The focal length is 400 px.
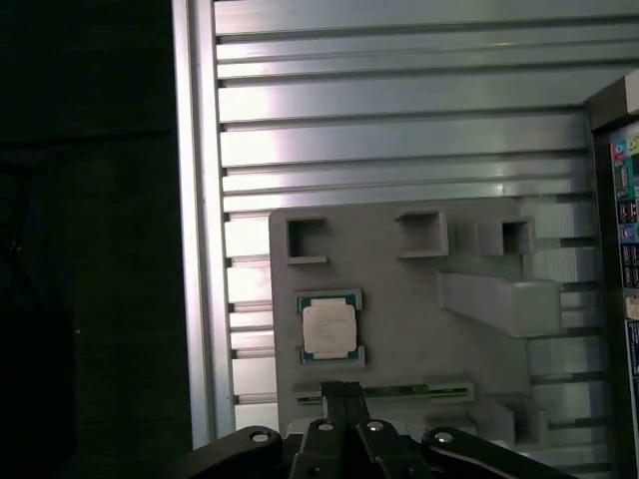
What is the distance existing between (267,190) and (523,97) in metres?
0.244

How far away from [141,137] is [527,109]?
1.101 meters

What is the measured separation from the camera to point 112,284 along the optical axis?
3.802 feet

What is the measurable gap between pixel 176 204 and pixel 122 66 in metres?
0.448

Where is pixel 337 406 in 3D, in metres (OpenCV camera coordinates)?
(0.007, 0.056, 0.136)

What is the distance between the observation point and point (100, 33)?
118.1 centimetres

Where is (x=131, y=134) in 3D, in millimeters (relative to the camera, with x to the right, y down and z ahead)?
(-553, -325, 1169)

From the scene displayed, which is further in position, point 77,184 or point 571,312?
point 77,184

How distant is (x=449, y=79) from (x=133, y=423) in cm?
123.2

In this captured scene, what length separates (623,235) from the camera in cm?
32.6

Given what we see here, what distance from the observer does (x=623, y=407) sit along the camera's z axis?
1.079ft

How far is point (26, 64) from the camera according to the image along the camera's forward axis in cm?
118.0

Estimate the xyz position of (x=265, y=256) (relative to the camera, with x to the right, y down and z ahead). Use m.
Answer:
(-0.046, 0.012, 0.349)

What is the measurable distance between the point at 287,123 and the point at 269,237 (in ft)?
0.337

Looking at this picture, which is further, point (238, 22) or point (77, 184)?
point (77, 184)

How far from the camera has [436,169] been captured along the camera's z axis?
0.351m

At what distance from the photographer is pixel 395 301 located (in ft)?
1.116

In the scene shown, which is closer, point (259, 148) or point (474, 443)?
point (474, 443)

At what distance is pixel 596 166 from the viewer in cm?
33.3

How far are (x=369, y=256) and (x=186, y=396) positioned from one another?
101.5 centimetres

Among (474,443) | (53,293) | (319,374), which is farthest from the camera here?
(53,293)

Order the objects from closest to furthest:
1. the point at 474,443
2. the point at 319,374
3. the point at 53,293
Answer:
the point at 474,443, the point at 319,374, the point at 53,293

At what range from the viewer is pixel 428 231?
333 mm
